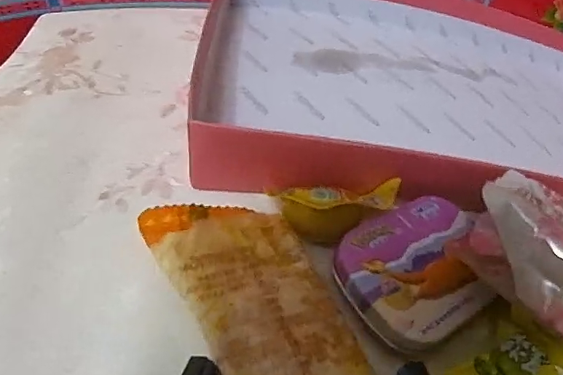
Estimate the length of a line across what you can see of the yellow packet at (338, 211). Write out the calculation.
Real size ~ 1.6 cm
Edges: (337, 188), (341, 236)
Apparent size = sqrt((341 - 337)**2 + (236 - 188)**2) = 48 px
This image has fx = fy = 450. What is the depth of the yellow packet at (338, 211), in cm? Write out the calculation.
Distance = focal length * real size / apparent size = 450 * 1.6 / 48 = 15.0 cm
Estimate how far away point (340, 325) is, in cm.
12.3
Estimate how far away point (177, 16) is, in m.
0.248
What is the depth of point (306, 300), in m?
0.125
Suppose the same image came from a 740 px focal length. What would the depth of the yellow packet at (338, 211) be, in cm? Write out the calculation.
Distance = focal length * real size / apparent size = 740 * 1.6 / 48 = 24.7 cm
